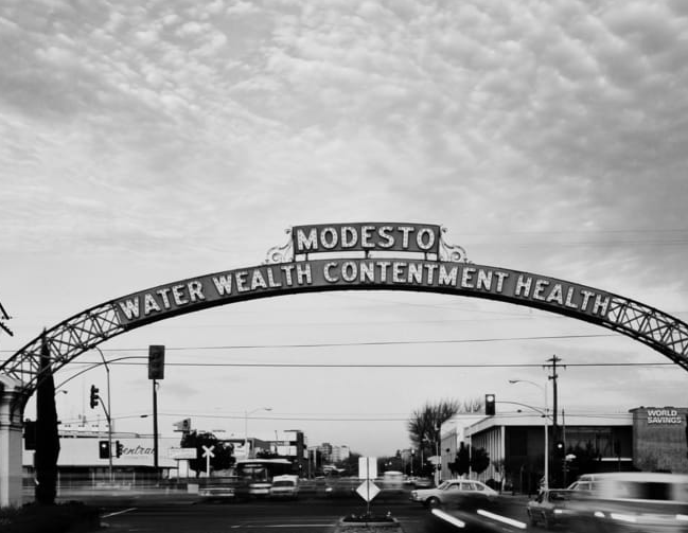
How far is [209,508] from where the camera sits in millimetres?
55852

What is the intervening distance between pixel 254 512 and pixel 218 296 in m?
16.1

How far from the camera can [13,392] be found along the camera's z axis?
111 feet

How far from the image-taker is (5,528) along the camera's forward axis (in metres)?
29.0

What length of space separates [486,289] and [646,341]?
5318mm

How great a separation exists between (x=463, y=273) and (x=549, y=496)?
7.85m

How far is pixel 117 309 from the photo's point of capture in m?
36.7

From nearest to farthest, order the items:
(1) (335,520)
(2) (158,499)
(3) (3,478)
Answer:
(3) (3,478)
(1) (335,520)
(2) (158,499)

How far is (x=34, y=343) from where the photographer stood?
118ft

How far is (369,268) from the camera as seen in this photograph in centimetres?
3689

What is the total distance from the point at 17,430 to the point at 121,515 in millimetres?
14519

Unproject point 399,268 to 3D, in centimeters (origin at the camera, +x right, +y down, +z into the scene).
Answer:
(183, 7, 3676)

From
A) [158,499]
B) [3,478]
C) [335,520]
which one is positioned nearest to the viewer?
[3,478]

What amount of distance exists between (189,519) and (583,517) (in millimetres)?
17382

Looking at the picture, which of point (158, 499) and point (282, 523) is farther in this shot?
point (158, 499)

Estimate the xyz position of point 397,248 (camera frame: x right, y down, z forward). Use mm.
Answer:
(1777, -601, 37181)

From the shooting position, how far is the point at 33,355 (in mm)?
35967

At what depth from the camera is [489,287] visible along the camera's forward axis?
36.3m

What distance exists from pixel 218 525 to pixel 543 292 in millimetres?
13858

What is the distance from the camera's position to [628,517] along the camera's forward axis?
28.2 m

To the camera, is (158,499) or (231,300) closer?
(231,300)

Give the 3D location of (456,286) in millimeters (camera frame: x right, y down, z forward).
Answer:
(3704, 664, 36624)
